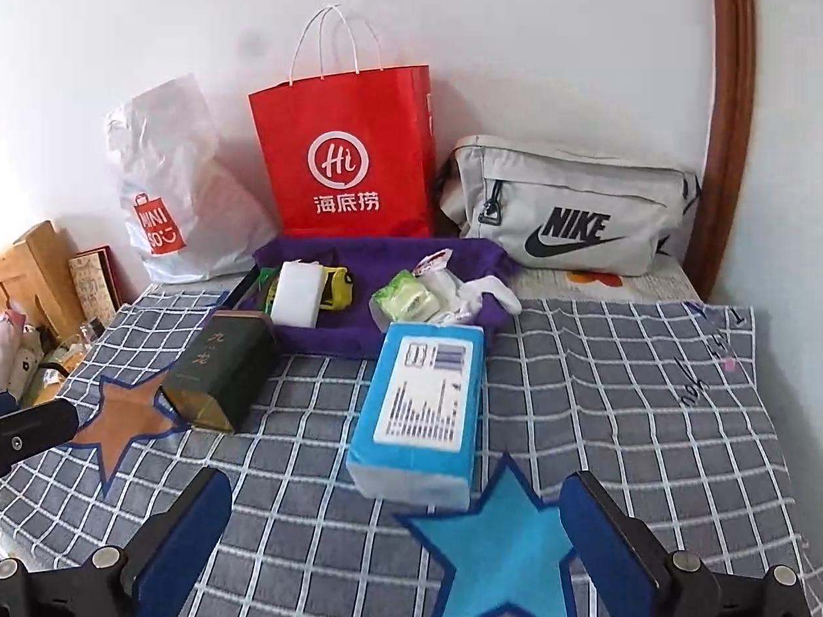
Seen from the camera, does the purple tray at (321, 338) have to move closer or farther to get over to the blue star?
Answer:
closer
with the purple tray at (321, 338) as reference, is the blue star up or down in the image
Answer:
down
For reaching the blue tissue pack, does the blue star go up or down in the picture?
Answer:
up
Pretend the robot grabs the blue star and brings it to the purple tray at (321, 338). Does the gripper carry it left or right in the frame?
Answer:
left
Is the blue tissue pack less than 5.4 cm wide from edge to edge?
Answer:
no
